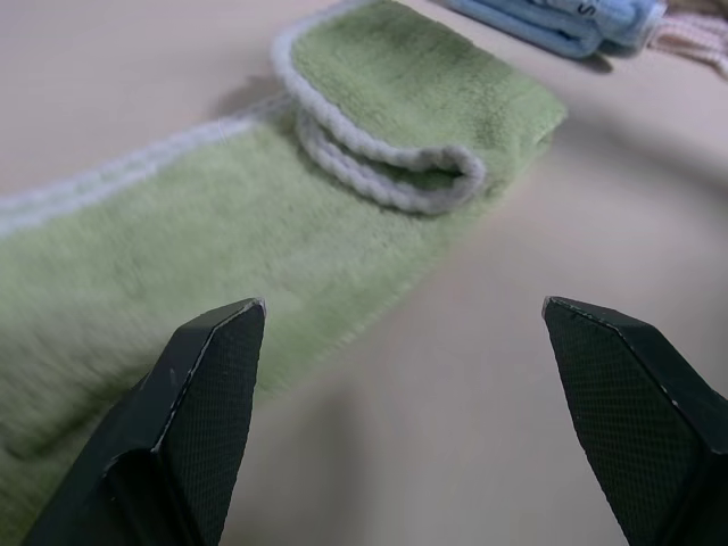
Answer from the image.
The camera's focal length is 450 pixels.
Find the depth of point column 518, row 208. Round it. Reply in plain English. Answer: Along the camera's viewing axis, point column 518, row 208 is 21 cm out.
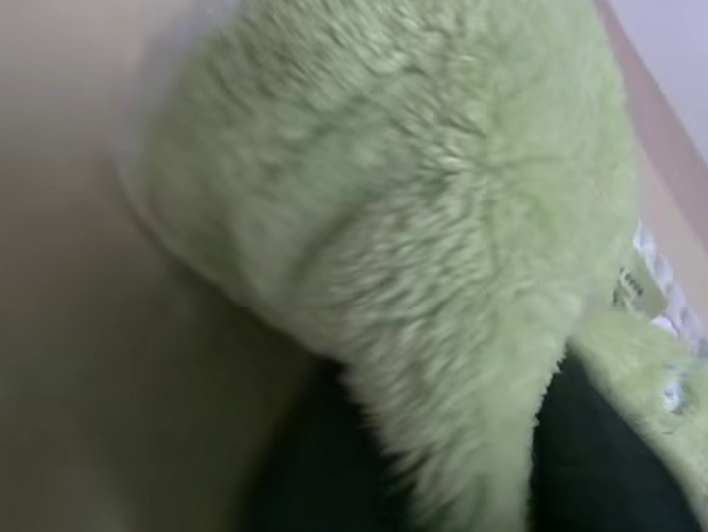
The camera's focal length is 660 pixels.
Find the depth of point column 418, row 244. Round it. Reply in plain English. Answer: Along the camera's viewing axis, point column 418, row 244 is 6 cm out.
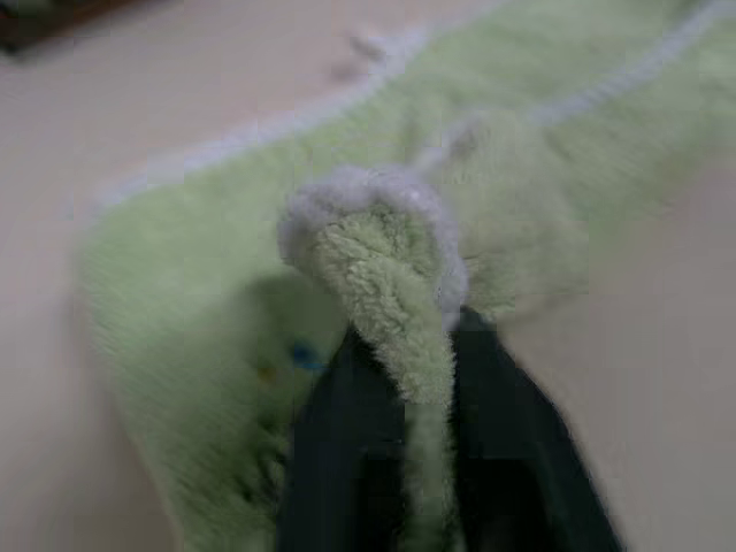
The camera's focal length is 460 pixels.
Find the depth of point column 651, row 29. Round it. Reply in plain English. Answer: Along the camera's viewing axis, point column 651, row 29 is 24 cm out.
